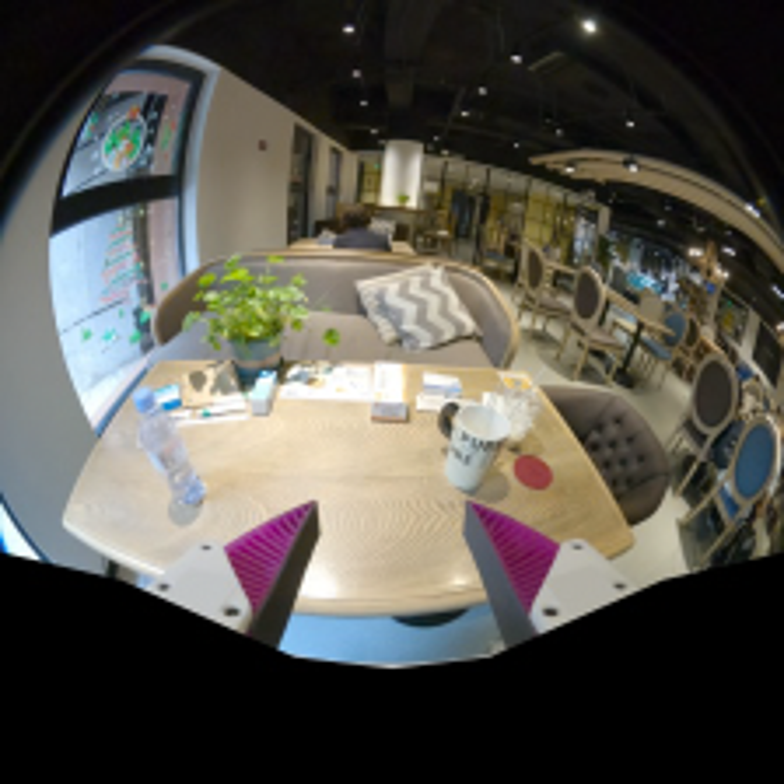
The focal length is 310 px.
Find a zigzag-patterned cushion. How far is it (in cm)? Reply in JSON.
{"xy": [418, 306], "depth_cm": 141.3}
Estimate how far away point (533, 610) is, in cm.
6.1
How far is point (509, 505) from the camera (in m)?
0.489
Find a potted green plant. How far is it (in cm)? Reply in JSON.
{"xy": [253, 309], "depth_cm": 59.6}
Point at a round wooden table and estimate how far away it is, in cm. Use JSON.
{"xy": [351, 491], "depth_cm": 48.8}
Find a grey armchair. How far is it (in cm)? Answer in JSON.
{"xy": [617, 442], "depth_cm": 85.5}
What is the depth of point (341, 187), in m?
5.078
